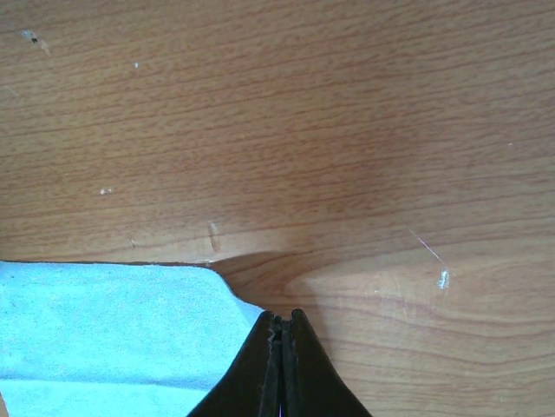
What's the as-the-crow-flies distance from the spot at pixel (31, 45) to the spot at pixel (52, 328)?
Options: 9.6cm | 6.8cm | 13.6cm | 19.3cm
9.6cm
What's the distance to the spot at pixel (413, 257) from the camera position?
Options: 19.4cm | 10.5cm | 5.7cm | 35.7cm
10.5cm
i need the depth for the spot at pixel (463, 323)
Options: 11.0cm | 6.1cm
11.0cm
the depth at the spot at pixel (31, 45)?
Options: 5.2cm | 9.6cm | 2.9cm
9.6cm
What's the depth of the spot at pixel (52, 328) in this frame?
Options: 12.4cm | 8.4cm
12.4cm
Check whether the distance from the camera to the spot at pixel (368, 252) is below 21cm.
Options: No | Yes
Yes
